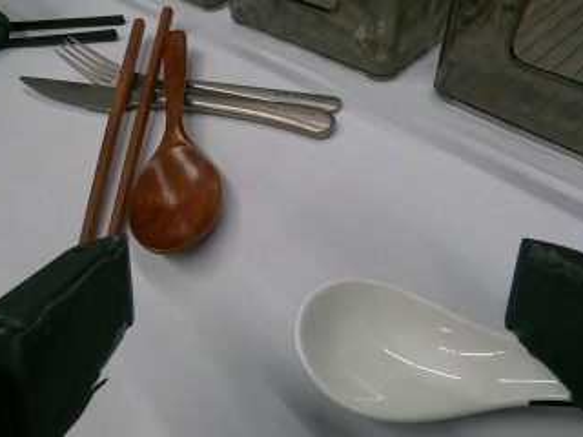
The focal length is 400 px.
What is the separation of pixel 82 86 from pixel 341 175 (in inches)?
7.48

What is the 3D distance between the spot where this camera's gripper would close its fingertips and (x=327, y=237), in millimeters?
52

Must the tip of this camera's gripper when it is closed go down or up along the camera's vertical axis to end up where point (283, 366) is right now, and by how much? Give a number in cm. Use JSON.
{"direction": "down", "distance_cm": 4.3}

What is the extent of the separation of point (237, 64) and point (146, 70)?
6.6cm

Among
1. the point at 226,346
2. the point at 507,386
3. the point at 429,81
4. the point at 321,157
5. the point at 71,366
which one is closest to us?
the point at 71,366

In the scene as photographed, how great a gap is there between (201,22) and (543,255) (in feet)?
0.999

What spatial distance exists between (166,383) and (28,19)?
39.1cm

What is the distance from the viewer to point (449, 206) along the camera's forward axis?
0.167 metres

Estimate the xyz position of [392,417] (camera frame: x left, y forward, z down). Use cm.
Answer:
(-2.8, 11.0, 5.5)

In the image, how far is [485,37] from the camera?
17.2cm

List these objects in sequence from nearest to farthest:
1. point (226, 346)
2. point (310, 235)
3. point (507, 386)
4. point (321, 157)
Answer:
point (507, 386) < point (226, 346) < point (310, 235) < point (321, 157)

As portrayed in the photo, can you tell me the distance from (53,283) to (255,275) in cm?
9.7

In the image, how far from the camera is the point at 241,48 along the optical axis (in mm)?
272

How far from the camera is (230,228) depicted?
173 millimetres

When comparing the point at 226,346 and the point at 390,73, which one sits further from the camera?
the point at 390,73

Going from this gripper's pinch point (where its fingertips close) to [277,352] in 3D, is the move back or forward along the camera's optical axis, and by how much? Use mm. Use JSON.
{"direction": "forward", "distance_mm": 23}

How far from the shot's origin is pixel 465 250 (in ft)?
0.502

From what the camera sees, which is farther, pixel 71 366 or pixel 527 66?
pixel 527 66

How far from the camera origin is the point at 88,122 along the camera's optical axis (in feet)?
0.785

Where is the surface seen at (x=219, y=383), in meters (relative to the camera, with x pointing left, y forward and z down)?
(0.024, 0.131, 0.055)

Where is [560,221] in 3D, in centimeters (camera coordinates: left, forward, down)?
(-10.4, 15.6, 0.1)

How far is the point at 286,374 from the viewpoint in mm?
131

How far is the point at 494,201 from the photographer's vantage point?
166mm

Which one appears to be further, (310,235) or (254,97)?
(254,97)

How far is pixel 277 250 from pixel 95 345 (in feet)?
0.321

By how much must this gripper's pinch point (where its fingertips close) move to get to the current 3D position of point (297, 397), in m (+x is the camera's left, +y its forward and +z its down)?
(0.003, 0.013, 0.051)

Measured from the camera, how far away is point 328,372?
0.117 metres
